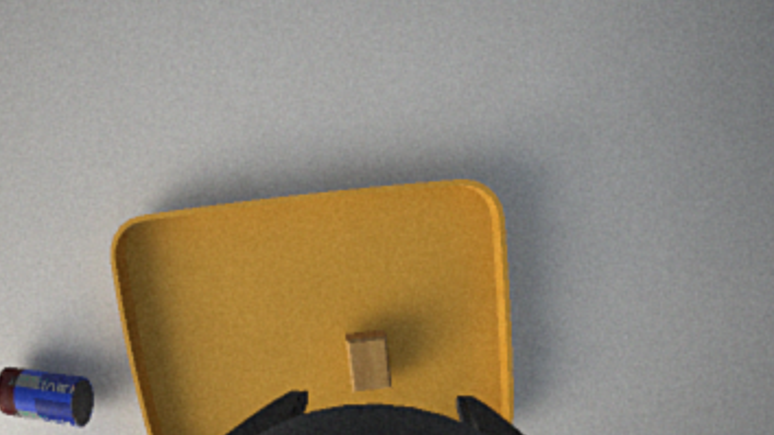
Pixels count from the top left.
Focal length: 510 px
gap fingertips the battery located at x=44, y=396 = 17 centimetres
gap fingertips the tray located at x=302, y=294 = 8 centimetres
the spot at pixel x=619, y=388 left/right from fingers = Right by 13 centimetres
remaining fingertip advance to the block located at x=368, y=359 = 5 centimetres
